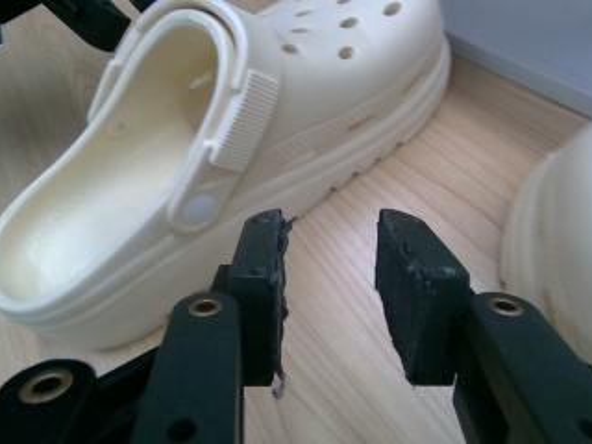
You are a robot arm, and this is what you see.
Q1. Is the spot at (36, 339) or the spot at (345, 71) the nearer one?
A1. Comparing the spot at (36, 339) with the spot at (345, 71), the nearer to the camera is the spot at (345, 71).

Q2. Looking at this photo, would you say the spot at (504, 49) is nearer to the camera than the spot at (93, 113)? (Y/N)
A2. N.

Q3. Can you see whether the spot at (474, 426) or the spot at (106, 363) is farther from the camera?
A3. Depth comparison of the spot at (474, 426) and the spot at (106, 363): the farther is the spot at (106, 363).

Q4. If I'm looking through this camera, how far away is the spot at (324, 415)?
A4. The spot at (324, 415) lies at roughly 16.6 cm from the camera.

